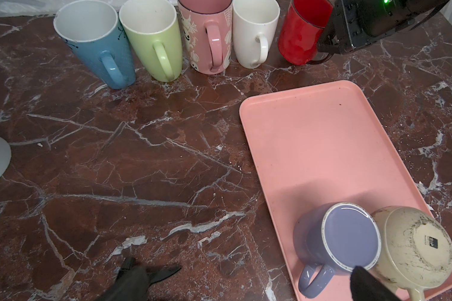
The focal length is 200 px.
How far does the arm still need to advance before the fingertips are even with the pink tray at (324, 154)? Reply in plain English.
Depth-wise, along the approach, the pink tray at (324, 154) lies in front of the fingers by 27.8 centimeters.
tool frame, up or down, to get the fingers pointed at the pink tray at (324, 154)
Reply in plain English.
In the gripper frame, the vertical direction toward the pink tray at (324, 154) is down.
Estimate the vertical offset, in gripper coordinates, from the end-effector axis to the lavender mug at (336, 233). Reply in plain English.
In gripper coordinates, the vertical correction needed to align with the lavender mug at (336, 233) is 8.6 centimeters down.
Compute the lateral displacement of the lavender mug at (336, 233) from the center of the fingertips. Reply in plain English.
Laterally, the lavender mug at (336, 233) lies away from the gripper tips by 10.3 centimeters to the right.
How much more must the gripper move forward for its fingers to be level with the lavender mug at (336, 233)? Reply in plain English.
The forward offset of the lavender mug at (336, 233) from the gripper's fingertips along the gripper's axis is 11.5 centimeters.
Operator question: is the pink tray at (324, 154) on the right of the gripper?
yes
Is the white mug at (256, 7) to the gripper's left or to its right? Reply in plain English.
With the gripper as reference, the white mug at (256, 7) sits to the right.
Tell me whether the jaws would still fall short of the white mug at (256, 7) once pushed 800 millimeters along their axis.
no
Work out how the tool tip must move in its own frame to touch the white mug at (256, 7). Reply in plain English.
Using the gripper's own axes, the move from the fingertips to the white mug at (256, 7) is 1.7 centimeters to the right, 16.4 centimeters up and 39.1 centimeters forward.
